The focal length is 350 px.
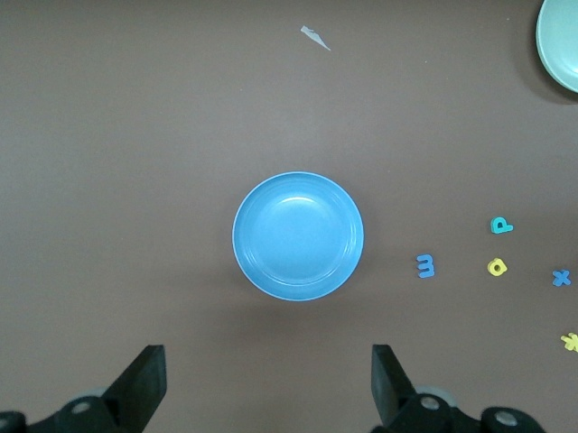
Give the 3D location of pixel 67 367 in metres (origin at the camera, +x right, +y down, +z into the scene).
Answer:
(-0.371, 0.244, 0.573)

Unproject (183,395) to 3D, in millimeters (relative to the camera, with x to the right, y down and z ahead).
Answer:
(-180, 292, 579)

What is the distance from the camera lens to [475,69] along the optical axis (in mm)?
536

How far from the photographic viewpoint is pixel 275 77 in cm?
53.5

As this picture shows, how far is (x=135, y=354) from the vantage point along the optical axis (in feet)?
1.88

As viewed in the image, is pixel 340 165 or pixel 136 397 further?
pixel 340 165

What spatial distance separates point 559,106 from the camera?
1.775 feet

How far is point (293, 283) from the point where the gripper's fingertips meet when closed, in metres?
0.39

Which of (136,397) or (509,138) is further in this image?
(509,138)

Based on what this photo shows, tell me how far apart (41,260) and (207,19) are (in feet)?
1.51

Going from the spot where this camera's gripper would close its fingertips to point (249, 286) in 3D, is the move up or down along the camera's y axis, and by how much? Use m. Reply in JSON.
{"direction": "down", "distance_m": 0.044}

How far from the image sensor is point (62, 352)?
0.57m

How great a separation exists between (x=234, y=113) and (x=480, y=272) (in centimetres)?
46.7

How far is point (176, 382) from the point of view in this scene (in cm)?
57.7

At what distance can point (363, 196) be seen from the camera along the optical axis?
1.811 feet

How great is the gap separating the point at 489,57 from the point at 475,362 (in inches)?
19.27

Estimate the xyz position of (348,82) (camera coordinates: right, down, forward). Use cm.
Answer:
(8.7, -21.2, 53.6)

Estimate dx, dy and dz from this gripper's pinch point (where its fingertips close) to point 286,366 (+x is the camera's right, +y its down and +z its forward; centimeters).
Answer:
(0.2, 17.9, 41.1)

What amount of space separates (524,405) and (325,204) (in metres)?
0.48

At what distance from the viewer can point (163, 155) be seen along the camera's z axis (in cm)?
54.4

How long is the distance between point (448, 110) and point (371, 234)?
0.23 metres

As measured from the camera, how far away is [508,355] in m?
0.58

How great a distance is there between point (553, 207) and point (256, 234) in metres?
0.48

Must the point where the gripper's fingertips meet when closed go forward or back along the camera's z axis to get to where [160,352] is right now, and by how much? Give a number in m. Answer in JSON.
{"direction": "back", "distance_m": 0.019}

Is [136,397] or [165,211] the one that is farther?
[165,211]
